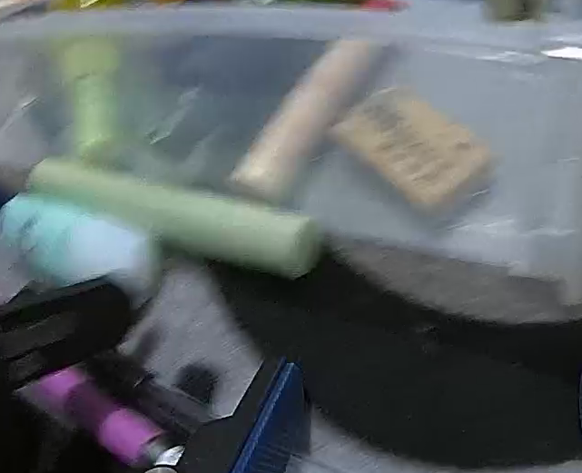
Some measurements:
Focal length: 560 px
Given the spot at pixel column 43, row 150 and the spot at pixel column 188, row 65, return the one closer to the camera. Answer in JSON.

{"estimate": "spot at pixel column 188, row 65"}

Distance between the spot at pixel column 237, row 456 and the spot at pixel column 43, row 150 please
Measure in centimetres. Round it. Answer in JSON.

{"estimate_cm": 15}

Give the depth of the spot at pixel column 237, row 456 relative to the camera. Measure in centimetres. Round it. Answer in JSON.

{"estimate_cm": 9}

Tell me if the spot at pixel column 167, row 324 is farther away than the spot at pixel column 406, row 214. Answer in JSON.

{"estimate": true}

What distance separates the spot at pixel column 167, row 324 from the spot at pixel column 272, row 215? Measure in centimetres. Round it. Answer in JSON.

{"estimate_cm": 4}

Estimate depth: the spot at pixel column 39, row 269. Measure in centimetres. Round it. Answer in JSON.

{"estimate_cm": 17}

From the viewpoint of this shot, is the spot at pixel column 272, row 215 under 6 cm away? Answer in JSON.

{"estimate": false}

